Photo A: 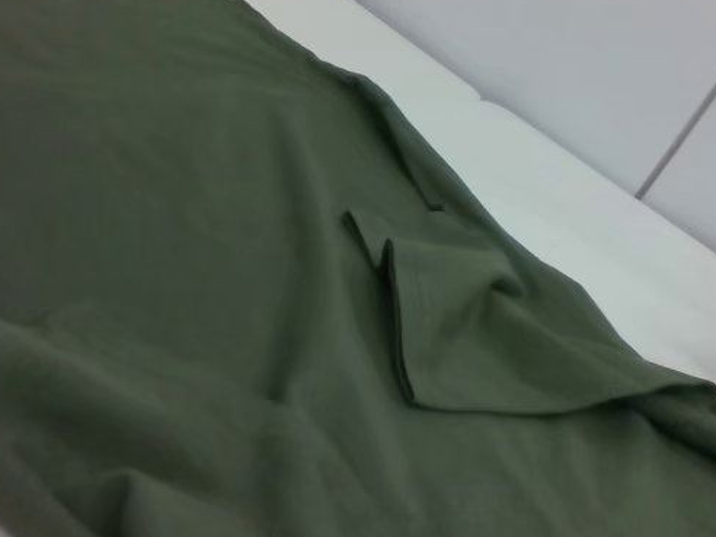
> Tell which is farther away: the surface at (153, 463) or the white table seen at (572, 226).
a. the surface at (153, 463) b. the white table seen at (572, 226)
b
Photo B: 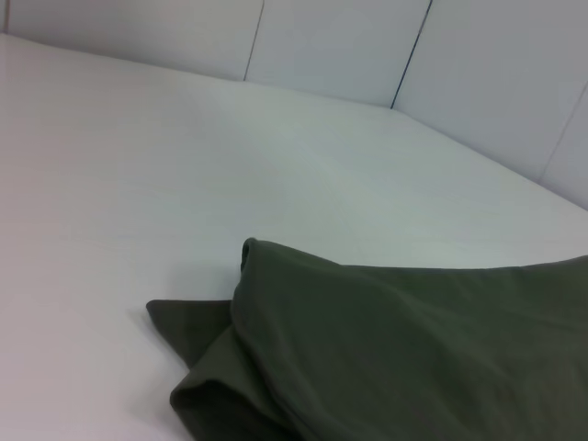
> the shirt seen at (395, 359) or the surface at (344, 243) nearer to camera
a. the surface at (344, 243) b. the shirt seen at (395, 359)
b
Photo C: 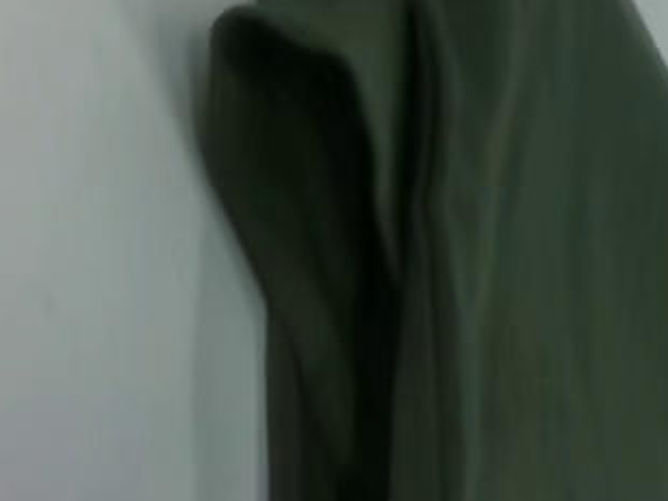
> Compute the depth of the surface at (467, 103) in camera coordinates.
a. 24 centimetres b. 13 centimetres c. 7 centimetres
a
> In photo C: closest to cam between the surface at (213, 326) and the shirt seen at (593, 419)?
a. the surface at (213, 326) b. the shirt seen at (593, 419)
a
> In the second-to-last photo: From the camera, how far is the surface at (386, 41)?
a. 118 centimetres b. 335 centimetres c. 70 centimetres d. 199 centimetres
a
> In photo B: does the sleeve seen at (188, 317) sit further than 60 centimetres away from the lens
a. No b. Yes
a
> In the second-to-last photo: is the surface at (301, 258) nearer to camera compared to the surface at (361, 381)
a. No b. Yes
a
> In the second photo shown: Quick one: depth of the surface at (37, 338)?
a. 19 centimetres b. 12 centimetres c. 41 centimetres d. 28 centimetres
d
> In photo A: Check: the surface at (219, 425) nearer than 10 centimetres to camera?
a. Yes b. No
b
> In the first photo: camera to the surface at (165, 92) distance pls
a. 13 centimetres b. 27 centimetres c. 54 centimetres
c
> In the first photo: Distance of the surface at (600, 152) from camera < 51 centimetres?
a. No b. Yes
a
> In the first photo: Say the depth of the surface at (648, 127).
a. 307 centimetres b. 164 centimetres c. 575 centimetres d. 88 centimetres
d
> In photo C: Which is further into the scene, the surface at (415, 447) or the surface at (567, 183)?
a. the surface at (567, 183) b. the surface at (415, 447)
a
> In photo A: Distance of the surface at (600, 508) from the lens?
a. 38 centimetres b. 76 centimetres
a
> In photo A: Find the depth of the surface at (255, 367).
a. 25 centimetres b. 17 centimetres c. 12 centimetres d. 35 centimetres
d
